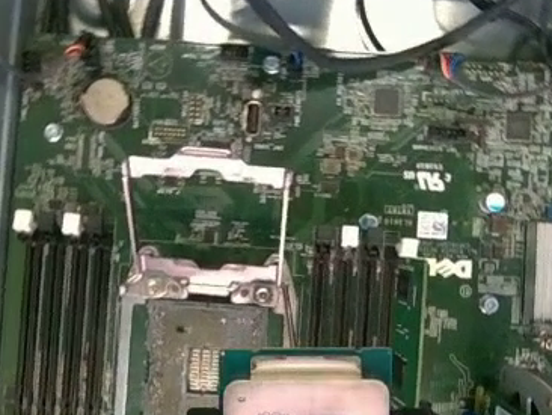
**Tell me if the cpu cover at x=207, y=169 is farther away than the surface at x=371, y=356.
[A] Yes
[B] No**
[A] Yes

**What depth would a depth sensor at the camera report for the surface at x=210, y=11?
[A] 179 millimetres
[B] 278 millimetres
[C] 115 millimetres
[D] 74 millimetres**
[B] 278 millimetres

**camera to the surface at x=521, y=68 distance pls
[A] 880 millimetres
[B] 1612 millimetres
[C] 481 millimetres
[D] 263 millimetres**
[D] 263 millimetres

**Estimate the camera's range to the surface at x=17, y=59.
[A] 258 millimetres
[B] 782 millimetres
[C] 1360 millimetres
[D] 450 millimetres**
[A] 258 millimetres

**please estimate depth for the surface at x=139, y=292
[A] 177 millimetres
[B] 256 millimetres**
[B] 256 millimetres

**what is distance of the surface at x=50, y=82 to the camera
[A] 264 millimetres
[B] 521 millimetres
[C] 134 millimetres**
[A] 264 millimetres

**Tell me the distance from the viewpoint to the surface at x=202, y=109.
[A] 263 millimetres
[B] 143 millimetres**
[A] 263 millimetres

